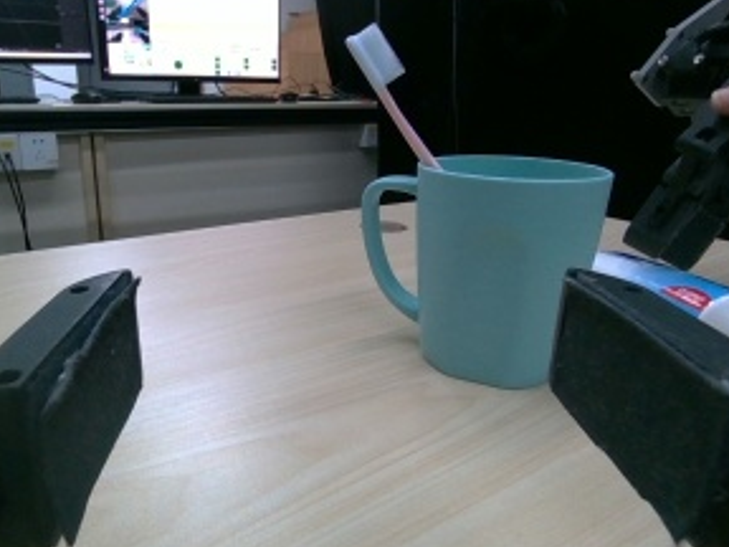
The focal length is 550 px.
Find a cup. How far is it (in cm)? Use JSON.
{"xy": [512, 208], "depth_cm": 22.8}
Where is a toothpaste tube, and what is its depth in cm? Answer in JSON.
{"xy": [727, 310], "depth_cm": 27.5}
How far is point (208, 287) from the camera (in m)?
0.390
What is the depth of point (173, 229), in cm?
159.5
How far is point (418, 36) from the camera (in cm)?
144.0
